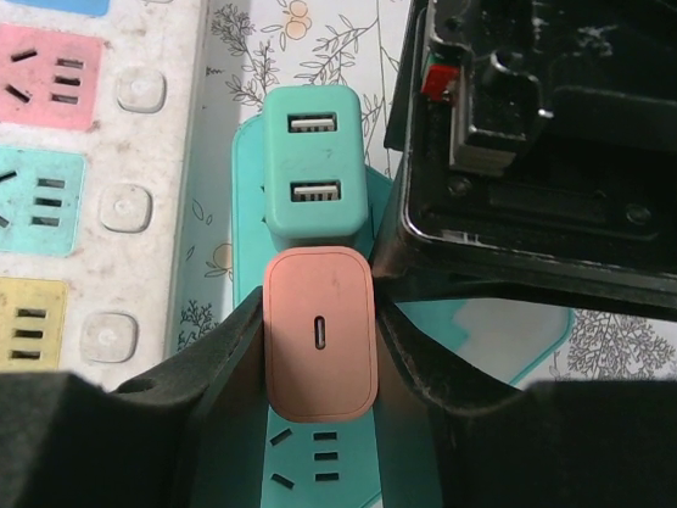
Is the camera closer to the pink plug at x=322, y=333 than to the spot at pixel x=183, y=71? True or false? true
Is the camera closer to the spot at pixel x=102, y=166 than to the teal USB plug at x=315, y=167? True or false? false
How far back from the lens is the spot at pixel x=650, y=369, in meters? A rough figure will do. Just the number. 0.23
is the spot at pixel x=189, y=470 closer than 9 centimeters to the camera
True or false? true
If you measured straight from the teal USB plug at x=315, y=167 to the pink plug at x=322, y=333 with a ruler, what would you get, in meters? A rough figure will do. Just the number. 0.04
